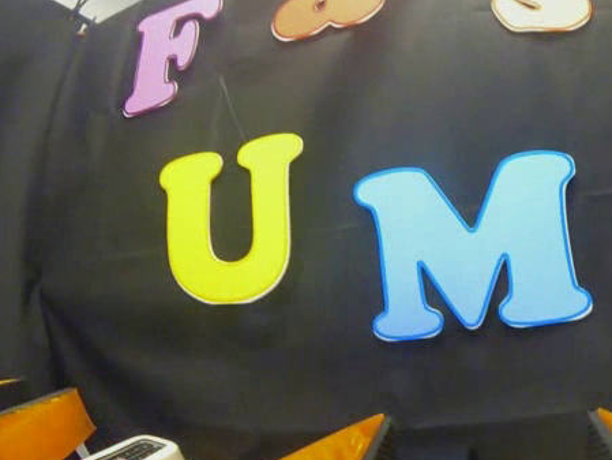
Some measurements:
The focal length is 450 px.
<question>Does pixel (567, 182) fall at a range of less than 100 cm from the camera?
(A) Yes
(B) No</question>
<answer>A</answer>
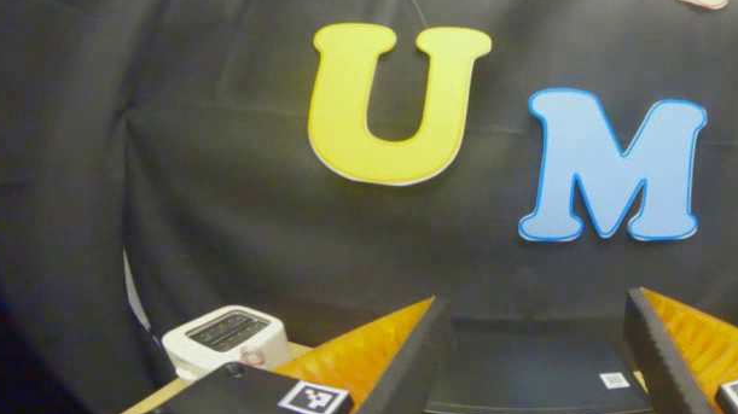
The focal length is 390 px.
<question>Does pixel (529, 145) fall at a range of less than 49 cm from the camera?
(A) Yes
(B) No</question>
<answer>B</answer>
